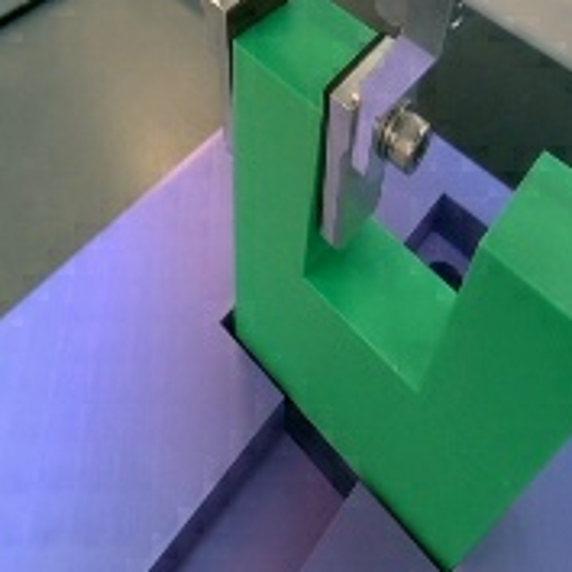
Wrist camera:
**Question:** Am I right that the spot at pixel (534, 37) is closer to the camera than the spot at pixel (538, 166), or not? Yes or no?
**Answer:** yes

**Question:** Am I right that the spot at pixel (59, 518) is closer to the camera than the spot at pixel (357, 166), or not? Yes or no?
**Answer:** no

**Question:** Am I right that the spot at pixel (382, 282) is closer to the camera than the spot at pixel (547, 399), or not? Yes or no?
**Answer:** no

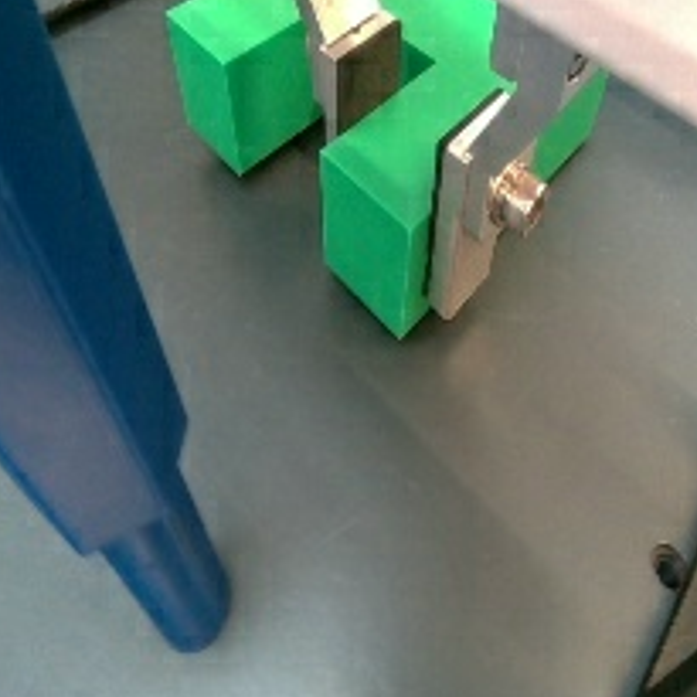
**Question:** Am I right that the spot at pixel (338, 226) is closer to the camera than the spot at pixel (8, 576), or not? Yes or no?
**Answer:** no

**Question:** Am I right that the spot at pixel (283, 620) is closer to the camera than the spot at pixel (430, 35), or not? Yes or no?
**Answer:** yes

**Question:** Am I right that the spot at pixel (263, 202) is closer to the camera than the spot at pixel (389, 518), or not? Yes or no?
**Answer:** no

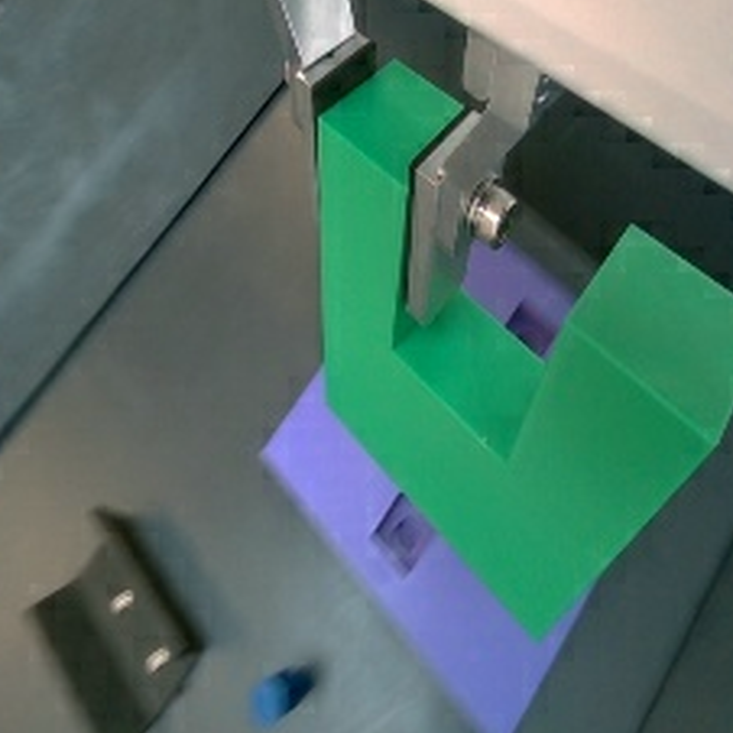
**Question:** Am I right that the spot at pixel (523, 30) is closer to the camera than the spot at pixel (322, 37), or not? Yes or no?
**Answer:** yes

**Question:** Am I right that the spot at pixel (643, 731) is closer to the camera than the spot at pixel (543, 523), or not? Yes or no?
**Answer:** no

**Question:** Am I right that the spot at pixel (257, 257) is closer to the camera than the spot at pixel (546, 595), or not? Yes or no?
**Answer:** no

